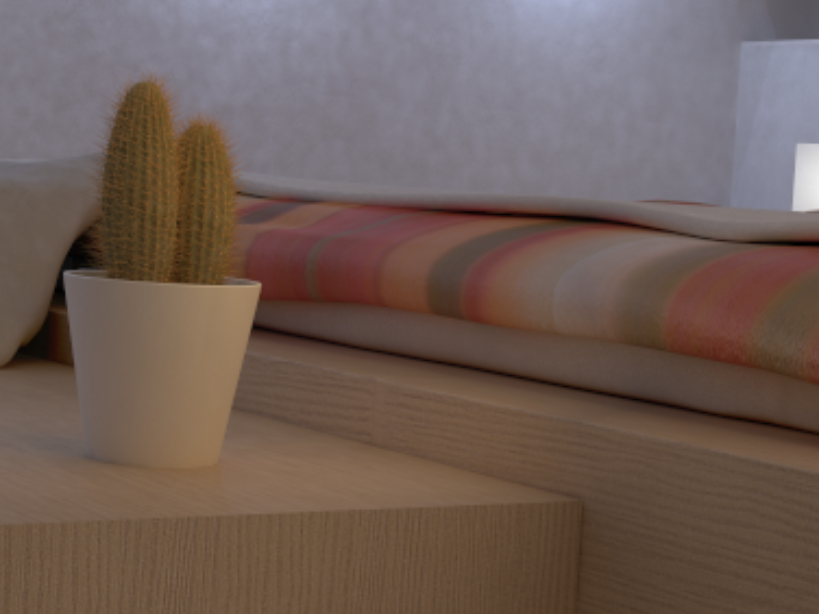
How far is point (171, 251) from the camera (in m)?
1.33
